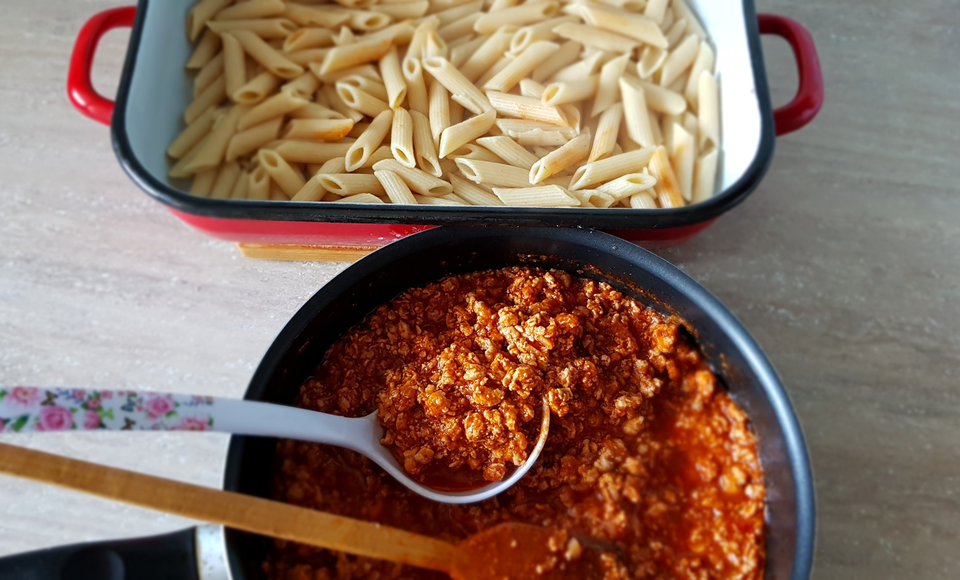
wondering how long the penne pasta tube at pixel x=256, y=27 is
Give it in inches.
1.9
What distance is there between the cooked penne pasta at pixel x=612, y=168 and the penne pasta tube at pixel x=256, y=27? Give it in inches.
8.1
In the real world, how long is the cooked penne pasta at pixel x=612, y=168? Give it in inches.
1.7
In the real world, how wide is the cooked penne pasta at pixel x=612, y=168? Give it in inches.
0.4
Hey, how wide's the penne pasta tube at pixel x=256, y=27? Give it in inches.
0.4
